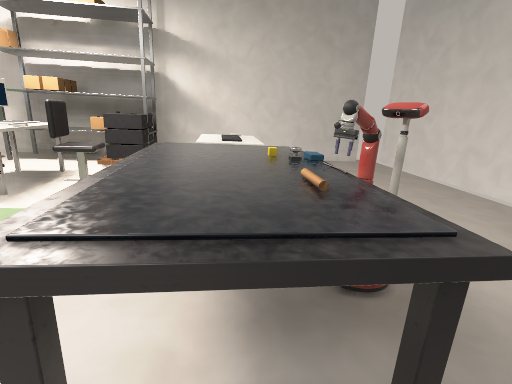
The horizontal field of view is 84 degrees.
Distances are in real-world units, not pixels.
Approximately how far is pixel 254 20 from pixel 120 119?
3.407m

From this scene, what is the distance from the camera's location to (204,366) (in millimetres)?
1197

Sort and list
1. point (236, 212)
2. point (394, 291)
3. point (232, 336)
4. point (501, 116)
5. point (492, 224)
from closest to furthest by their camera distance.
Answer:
point (236, 212)
point (232, 336)
point (394, 291)
point (492, 224)
point (501, 116)

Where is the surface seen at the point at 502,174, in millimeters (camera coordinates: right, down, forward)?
(3541, -251, 4077)

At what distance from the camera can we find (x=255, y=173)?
1.190 meters

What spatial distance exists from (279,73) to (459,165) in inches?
153.28

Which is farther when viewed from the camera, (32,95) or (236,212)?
(32,95)

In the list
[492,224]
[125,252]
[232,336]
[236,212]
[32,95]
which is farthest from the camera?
[32,95]

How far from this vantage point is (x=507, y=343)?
4.616ft

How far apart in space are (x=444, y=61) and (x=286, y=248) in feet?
20.330

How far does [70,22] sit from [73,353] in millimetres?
6442

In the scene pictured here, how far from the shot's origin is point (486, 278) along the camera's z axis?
1.957ft

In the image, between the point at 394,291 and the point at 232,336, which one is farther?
the point at 394,291

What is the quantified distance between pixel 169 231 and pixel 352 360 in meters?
1.128

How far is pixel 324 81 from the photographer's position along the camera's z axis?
6376mm

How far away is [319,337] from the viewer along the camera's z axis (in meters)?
1.385

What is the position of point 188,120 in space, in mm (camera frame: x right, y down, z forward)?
(-1483, -1571, 6235)

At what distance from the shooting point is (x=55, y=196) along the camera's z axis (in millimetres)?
818

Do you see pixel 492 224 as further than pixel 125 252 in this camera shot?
Yes

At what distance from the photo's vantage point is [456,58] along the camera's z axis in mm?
4890

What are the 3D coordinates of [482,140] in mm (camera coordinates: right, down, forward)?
(3505, -797, 4391)

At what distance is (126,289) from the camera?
49.9 cm

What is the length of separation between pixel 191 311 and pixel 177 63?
5.640 metres
